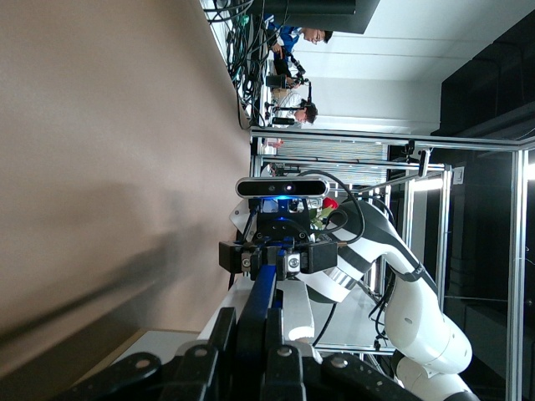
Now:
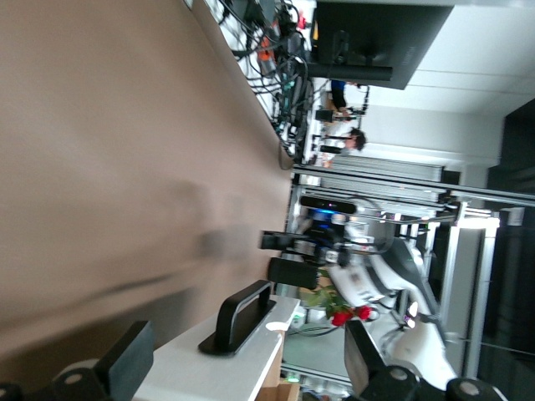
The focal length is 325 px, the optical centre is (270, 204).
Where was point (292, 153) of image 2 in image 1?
[249, 115]
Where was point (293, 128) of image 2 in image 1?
[249, 82]
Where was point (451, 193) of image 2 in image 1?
[415, 143]
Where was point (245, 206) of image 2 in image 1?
[208, 159]
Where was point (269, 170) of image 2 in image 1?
[229, 126]
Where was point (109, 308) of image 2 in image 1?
[33, 256]
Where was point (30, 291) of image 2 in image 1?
out of view
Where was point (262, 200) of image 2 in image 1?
[224, 158]
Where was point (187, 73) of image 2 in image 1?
out of view
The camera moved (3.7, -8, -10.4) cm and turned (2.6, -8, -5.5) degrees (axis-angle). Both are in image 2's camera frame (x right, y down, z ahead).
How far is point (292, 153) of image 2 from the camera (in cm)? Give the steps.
Same point in image 1: (249, 115)
Lens distortion: small
With the camera's turn undone = (249, 115) rotated by (-2.6, 8, 5.5) degrees = (302, 131)
Parallax in y = 131 - 153 = -22 px
Pixels from centre = 131 - 204 = -73 px
Depth = (focal length * move down - pixels from centre * move ahead) / parallax = (325 * (-8) - (-73) * (-10.4)) / (-22) = (-2600 - 759.2) / (-22) = -3359.2 / (-22) = 152.7 cm
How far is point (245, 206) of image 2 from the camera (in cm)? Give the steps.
Same point in image 1: (208, 159)
Lens distortion: small
With the camera's turn undone = (208, 159) rotated by (-2.6, 8, 5.5) degrees = (258, 171)
Parallax in y = 171 - 206 = -35 px
Pixels from centre = 171 - 204 = -33 px
Depth = (focal length * move down - pixels from centre * move ahead) / parallax = (325 * (-8) - (-33) * (-10.4)) / (-35) = (-2600 - 343.2) / (-35) = -2943.2 / (-35) = 84.1 cm
